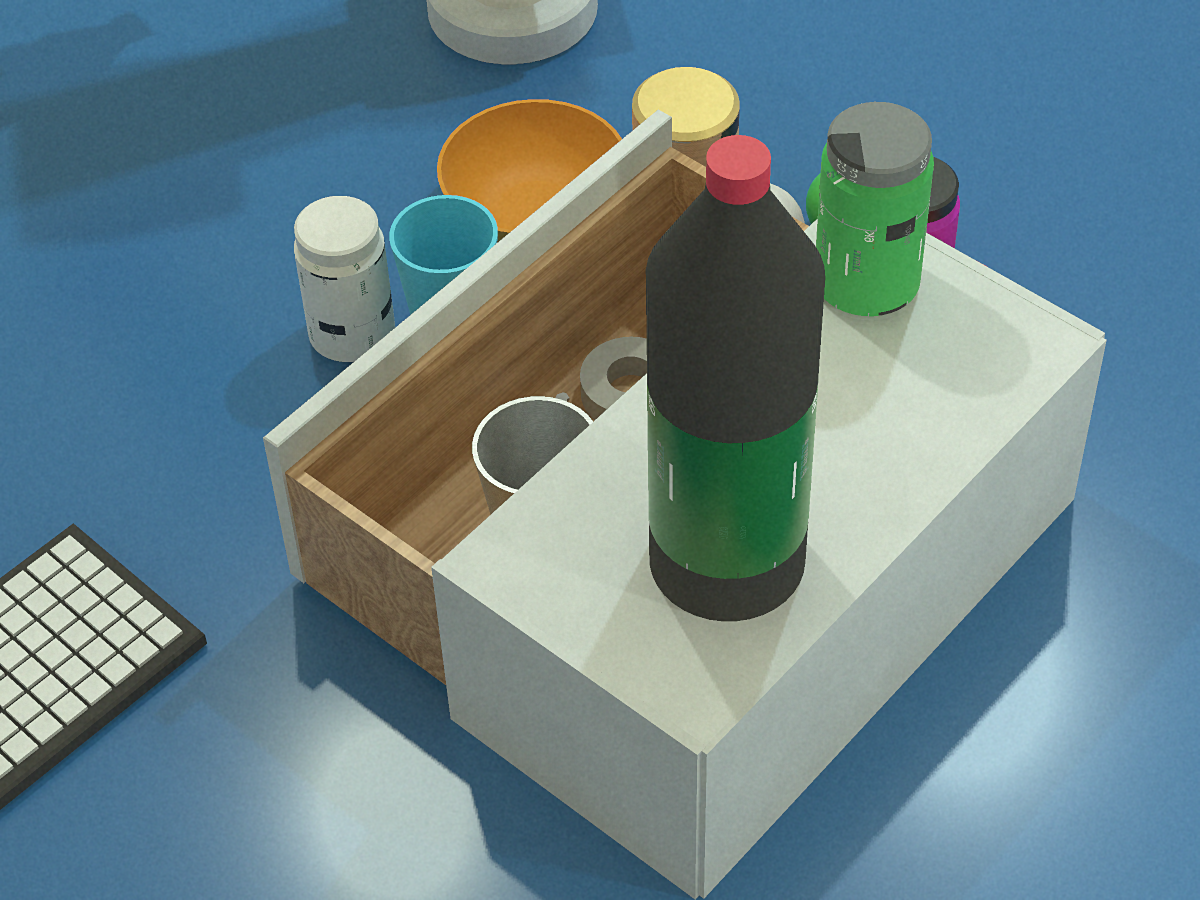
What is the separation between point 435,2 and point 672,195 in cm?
32.1

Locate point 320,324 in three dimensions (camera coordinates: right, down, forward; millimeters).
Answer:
(-189, -85, 1661)

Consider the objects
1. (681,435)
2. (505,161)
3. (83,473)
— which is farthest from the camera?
(505,161)

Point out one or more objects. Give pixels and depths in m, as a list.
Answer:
- jar (874,207): 1.418 m
- bowl (521,156): 1.799 m

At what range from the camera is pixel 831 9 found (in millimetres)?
1911

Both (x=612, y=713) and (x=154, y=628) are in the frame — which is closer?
(x=612, y=713)

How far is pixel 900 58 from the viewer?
1.874m

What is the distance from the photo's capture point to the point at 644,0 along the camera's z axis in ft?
6.308

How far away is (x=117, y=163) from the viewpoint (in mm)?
1821

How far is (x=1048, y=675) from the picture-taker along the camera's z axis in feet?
4.972

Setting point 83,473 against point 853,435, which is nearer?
point 853,435

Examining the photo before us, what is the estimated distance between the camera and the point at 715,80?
1.701m

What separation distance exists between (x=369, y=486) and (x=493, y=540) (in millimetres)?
176

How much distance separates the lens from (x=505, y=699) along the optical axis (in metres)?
1.430

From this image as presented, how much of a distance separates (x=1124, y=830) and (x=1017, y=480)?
216 millimetres

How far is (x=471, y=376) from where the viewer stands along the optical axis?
157.8 centimetres

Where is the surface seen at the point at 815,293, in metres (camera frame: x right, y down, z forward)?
(0.104, -0.076, 1.190)

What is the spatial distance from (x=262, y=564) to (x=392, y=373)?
16.5cm
